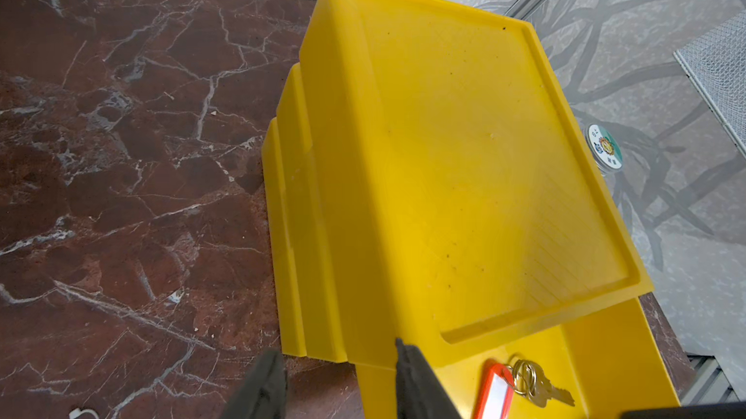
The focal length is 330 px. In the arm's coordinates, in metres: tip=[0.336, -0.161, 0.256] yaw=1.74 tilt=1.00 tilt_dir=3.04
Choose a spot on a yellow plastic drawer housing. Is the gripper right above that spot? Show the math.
Yellow plastic drawer housing: pixel (450, 239)
Going straight down, the gripper lands at: (233, 360)
Error right in the image ≈ 0.068 m
Error up in the image ≈ 0.050 m
Image right, in the arm's axes = (cos(yaw), sin(yaw)) = (cos(1.74), sin(1.74)) = (-0.168, 0.986)
Image up, in the arm's axes = (-sin(yaw), cos(yaw)) = (-0.986, -0.168)
Move = error right × image right + error up × image up = 0.068 × (-0.168, 0.986) + 0.050 × (-0.986, -0.168) = (-0.061, 0.059) m
Goal = tip + move = (0.336, -0.161) + (-0.061, 0.059) = (0.275, -0.102) m
Distance to move = √((-0.061)² + 0.059²) = 0.085 m
Lined up (within 0.02 m)? 0.085 ≥ 0.02, so no
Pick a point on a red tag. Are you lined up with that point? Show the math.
Red tag: pixel (495, 395)
Going straight down, the gripper lands at: (233, 360)
Error right in the image ≈ 0.146 m
Error up in the image ≈ -0.018 m
Image right, in the arm's axes = (cos(yaw), sin(yaw)) = (cos(1.74), sin(1.74)) = (-0.168, 0.986)
Image up, in the arm's axes = (-sin(yaw), cos(yaw)) = (-0.986, -0.168)
Move = error right × image right + error up × image up = 0.146 × (-0.168, 0.986) + (-0.018) × (-0.986, -0.168) = (-0.007, 0.147) m
Goal = tip + move = (0.336, -0.161) + (-0.007, 0.147) = (0.329, -0.014) m
Distance to move = √((-0.007)² + 0.147²) = 0.147 m
Lined up (within 0.02 m)? 0.147 ≥ 0.02, so no
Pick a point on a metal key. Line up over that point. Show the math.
Metal key: pixel (531, 383)
Going straight down, the gripper lands at: (233, 360)
Error right in the image ≈ 0.182 m
Error up in the image ≈ -0.013 m
Image right, in the arm's axes = (cos(yaw), sin(yaw)) = (cos(1.74), sin(1.74)) = (-0.168, 0.986)
Image up, in the arm's axes = (-sin(yaw), cos(yaw)) = (-0.986, -0.168)
Move = error right × image right + error up × image up = 0.182 × (-0.168, 0.986) + (-0.013) × (-0.986, -0.168) = (-0.018, 0.182) m
Goal = tip + move = (0.336, -0.161) + (-0.018, 0.182) = (0.318, 0.021) m
Distance to move = √((-0.018)² + 0.182²) = 0.183 m
Lined up before moving (within 0.02 m)? 0.183 ≥ 0.02, so no
